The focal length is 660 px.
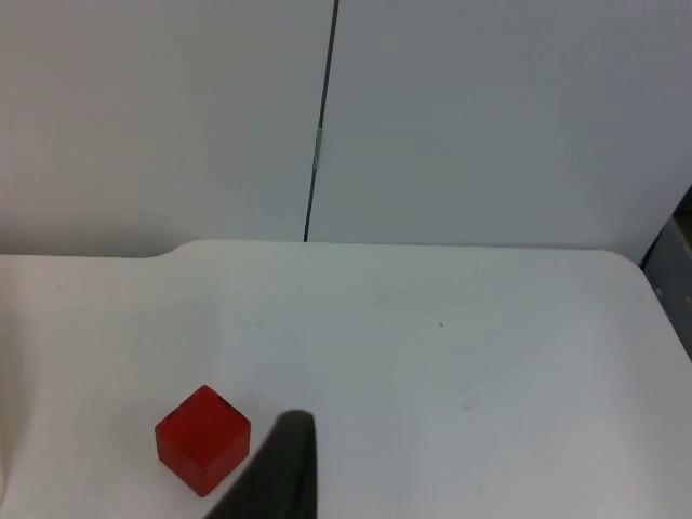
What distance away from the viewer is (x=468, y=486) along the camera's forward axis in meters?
0.527

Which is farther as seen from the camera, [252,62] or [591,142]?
[591,142]

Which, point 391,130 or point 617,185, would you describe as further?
point 617,185

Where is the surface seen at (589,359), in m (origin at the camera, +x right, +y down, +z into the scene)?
(0.237, 0.079, 0.643)

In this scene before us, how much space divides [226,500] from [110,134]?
0.542m

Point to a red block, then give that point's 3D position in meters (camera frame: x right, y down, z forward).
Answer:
(202, 439), at (-0.102, 0.116, 0.474)

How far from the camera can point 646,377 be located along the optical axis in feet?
2.087

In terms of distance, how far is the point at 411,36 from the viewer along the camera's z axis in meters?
0.528

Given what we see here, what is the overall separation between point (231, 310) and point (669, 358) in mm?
433

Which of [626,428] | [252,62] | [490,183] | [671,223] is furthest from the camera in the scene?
[671,223]

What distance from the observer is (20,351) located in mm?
559

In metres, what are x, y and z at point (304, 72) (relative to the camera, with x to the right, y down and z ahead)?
(-0.033, -0.168, 0.541)

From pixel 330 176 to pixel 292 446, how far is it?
54.2 cm

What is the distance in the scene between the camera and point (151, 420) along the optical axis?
53.0cm

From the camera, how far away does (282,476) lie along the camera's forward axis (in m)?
0.090

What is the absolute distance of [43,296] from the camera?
604 millimetres

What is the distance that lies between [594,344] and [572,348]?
2.6cm

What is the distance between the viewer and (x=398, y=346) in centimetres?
62.0
